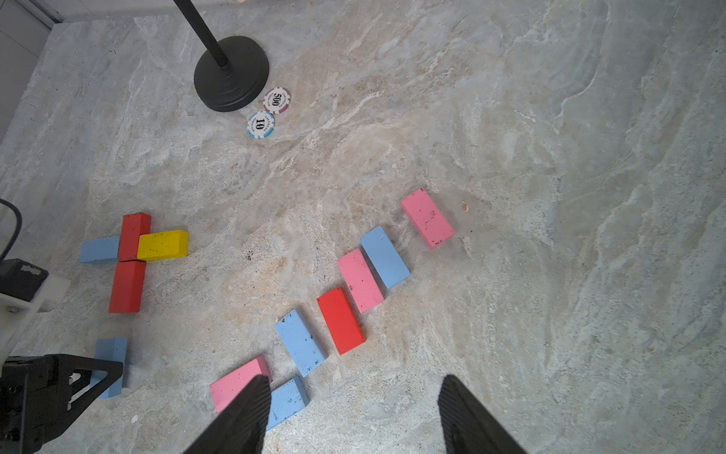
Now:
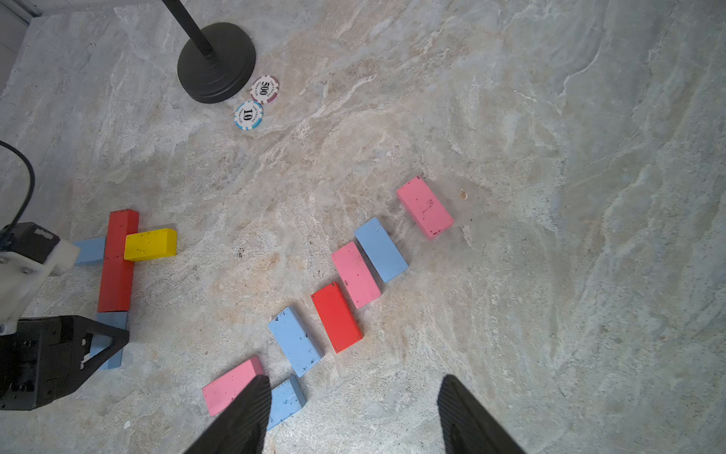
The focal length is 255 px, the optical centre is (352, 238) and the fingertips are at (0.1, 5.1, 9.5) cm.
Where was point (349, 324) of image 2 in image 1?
[353, 327]
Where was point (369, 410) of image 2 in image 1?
[369, 411]
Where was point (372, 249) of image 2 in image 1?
[376, 256]
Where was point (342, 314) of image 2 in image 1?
[346, 317]
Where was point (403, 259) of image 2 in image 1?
[405, 266]
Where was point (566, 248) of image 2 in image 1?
[561, 261]
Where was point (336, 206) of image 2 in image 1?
[342, 214]
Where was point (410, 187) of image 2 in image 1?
[414, 198]
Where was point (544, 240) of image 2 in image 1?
[540, 252]
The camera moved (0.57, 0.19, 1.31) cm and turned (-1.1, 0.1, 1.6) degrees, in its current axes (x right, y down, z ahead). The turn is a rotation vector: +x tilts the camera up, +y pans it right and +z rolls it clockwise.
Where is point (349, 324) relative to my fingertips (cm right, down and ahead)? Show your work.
Same point in image 1: (353, 327)
Lens distortion: small
Corrected for the turn = (353, 327) rotated by (1.1, -0.1, -1.6) degrees = (355, 321)
Disparity in x = 355 - 349 = 6 px, too small to triangulate
Depth by eye ≈ 25.4 cm
Right of the camera ≈ -0.3 cm
Down from the camera ≈ 7.9 cm
Offset = (right, down, depth) - fingertips = (-0.3, 7.9, 25.4) - (0.1, 5.1, 9.5) = (-0.4, 2.8, 15.9) cm
Between the fingers? no
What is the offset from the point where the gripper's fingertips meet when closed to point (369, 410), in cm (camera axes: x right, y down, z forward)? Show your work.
Same point in image 1: (369, 411)
Lens distortion: small
Corrected for the turn = (369, 411) rotated by (1.1, -0.1, -1.6) degrees = (373, 403)
Disparity in y = 403 - 410 = -7 px, too small to triangulate
Depth by eye ≈ 24.7 cm
Right of the camera ≈ 1.7 cm
Down from the camera ≈ 15.5 cm
Offset = (right, down, depth) - fingertips = (1.7, 15.5, 24.7) - (0.1, 5.1, 9.5) = (1.6, 10.4, 15.2) cm
Between the fingers? no
